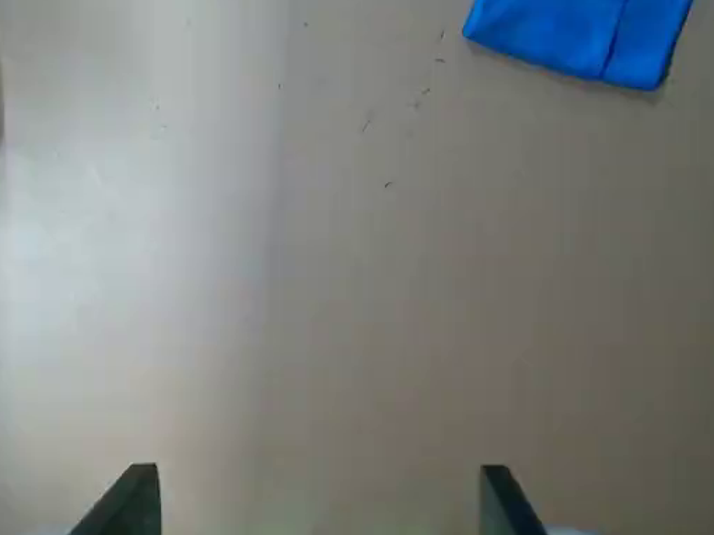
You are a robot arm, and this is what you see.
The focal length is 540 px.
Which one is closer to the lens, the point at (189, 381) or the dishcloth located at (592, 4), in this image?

The dishcloth located at (592, 4).

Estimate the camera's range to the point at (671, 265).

516 mm.

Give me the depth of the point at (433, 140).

493 mm.

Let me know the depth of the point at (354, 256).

529 mm.

